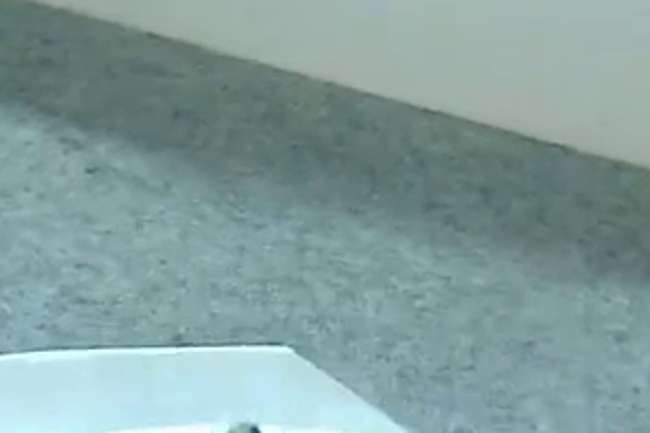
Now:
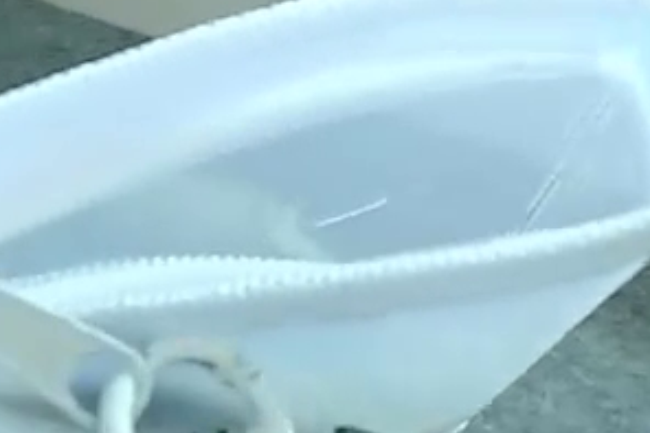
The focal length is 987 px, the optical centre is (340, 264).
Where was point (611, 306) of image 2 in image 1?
[423, 218]
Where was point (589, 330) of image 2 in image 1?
[403, 241]
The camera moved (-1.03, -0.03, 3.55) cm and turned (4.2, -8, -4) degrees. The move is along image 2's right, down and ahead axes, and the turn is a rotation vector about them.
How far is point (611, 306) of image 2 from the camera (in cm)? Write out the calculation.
In image 1: (423, 218)
Lens distortion: small
With the camera's turn undone = (423, 218) rotated by (-4.2, 8, 4) degrees = (565, 301)
Shift in x = 565 - 611 = -46 px
Pixels from centre = 565 - 340 = 225 px
Depth = (focal length * move right - pixels from centre * move ahead) / shift = (987 * (-1.03) - 225 * 3.55) / (-46) = (-1016.61 - 798.75) / (-46) = -1815.36 / (-46) = 39.5 cm
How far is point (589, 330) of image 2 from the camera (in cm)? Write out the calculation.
In image 1: (403, 241)
Lens distortion: small
With the camera's turn undone = (403, 241) rotated by (-4.2, 8, 4) degrees = (543, 323)
Shift in x = 543 - 589 = -46 px
Pixels from centre = 543 - 340 = 203 px
Depth = (focal length * move right - pixels from centre * move ahead) / shift = (987 * (-1.03) - 203 * 3.55) / (-46) = (-1016.61 - 720.65) / (-46) = -1737.26 / (-46) = 37.8 cm
